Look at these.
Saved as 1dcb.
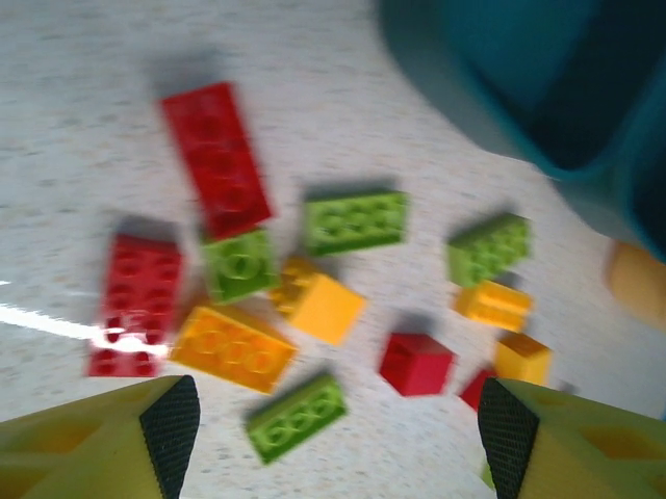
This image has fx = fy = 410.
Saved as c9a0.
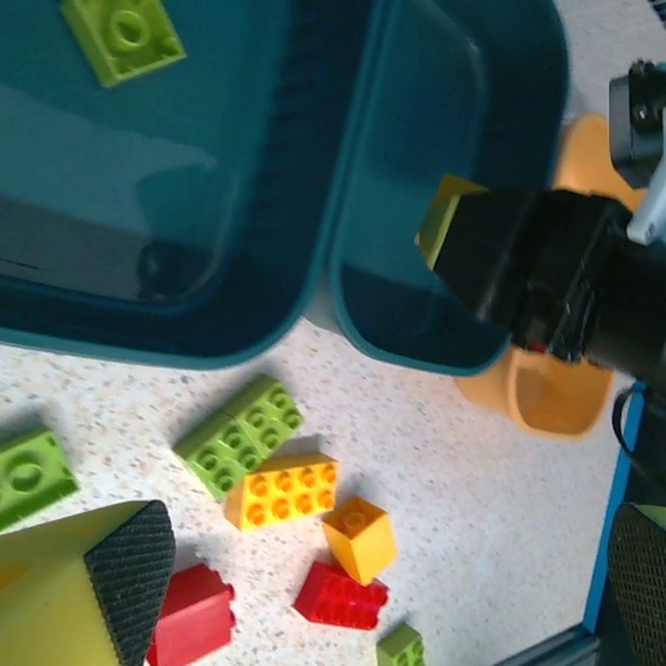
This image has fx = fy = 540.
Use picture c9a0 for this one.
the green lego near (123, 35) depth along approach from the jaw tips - 17.7 centimetres
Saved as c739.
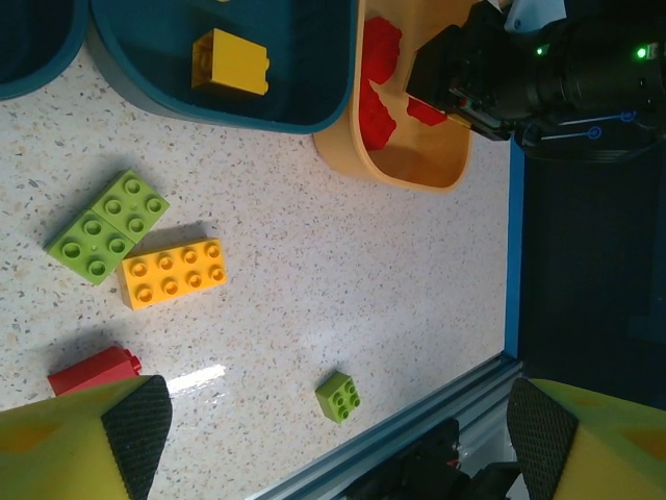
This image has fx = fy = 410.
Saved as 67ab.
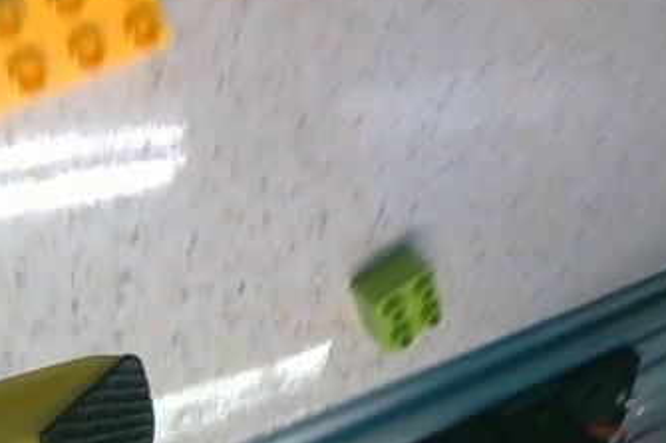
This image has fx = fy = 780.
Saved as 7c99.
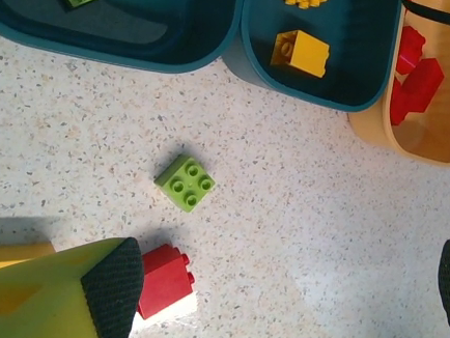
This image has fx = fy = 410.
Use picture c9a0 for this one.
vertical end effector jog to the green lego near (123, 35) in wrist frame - 8.2 centimetres up
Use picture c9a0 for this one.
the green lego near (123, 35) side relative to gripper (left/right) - left
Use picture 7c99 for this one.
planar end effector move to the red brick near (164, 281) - 9.0 centimetres to the left / 16.5 centimetres down
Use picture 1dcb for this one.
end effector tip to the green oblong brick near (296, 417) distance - 17.7 centimetres
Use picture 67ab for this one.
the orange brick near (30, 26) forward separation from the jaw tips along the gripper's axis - 11.8 centimetres
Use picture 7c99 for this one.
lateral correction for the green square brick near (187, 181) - left
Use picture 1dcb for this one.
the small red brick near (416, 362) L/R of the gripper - right
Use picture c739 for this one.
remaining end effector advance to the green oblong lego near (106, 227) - 14.0 centimetres
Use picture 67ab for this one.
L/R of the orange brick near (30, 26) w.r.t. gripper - left
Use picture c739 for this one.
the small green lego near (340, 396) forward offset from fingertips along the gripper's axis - 19.6 centimetres
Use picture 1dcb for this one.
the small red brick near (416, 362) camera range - 26.1 centimetres
